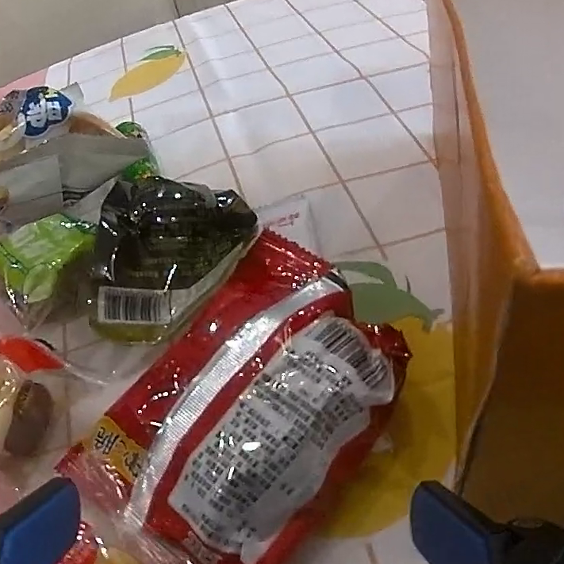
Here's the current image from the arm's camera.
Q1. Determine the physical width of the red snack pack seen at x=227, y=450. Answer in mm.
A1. 100 millimeters.

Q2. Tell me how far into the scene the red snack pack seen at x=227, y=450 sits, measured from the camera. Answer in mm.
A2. 176 millimeters.

